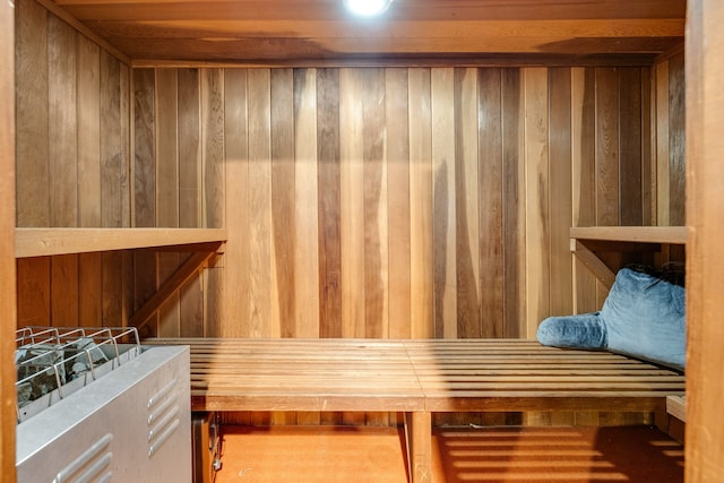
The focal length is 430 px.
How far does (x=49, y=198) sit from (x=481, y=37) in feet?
5.06

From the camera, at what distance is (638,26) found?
1.49 meters

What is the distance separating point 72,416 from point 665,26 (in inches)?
77.6

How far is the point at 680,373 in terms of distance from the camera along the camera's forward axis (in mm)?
1410

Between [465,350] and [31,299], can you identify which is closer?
[31,299]

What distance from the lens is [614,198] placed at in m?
1.77

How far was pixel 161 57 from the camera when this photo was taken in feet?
5.65

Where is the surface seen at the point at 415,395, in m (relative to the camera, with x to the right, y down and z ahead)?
(0.15, 0.43, 1.23)

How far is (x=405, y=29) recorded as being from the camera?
151cm

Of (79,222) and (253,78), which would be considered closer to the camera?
(79,222)

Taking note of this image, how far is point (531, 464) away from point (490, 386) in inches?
19.7

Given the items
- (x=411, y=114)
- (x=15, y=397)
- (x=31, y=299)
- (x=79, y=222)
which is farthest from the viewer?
(x=411, y=114)

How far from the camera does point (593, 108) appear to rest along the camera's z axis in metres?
1.77

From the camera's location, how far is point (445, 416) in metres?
1.83

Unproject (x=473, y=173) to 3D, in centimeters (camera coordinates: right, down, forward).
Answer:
(45, -28, 177)

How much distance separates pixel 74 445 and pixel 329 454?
1.14m

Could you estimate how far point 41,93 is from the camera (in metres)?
1.31

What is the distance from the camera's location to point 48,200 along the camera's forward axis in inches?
53.2

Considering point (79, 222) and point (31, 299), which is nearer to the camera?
point (31, 299)

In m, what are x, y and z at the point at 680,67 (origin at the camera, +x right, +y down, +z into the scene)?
(1.20, -0.66, 1.64)

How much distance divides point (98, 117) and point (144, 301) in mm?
735

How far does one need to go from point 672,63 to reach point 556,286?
966mm

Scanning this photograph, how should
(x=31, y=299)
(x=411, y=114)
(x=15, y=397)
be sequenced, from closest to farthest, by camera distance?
(x=15, y=397) → (x=31, y=299) → (x=411, y=114)
